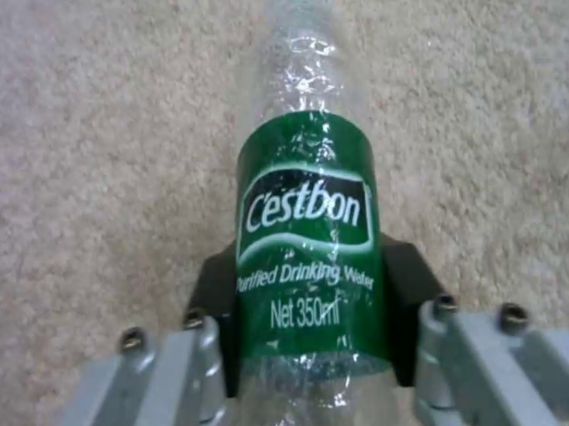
the depth at the bottle at (305, 230)? Tell me briefly.
The distance between the lens and the bottle at (305, 230) is 8.3 centimeters.
Please report the distance between the lens and the spot at pixel (555, 272). Tell me briefly.
The spot at pixel (555, 272) appears at a camera distance of 15.8 centimeters.
distance camera the spot at pixel (473, 210)
Tell me briefly.
The camera is separated from the spot at pixel (473, 210) by 16.5 centimeters.
